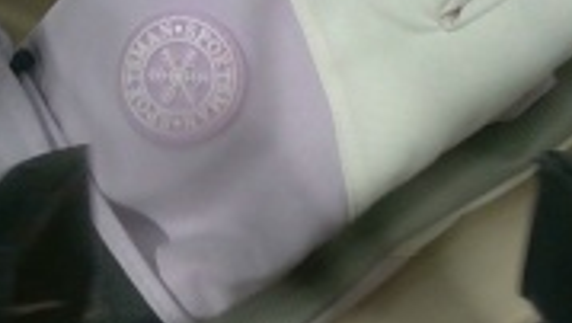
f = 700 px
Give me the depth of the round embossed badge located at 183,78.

159 millimetres.

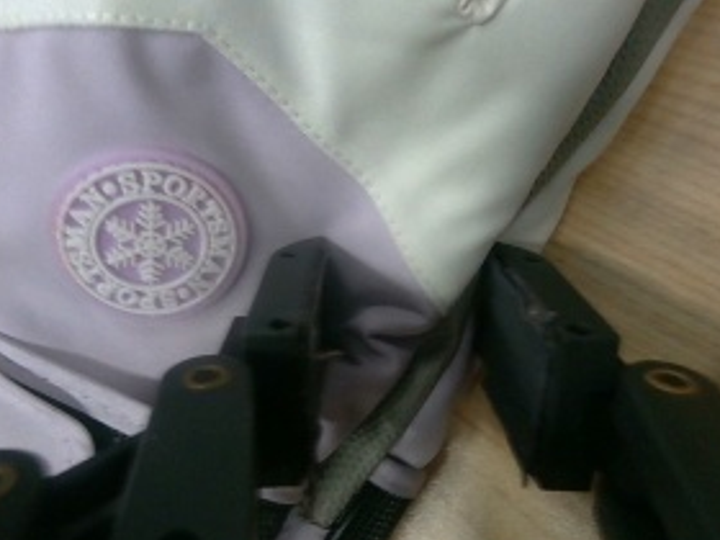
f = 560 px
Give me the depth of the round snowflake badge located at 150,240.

103 millimetres.

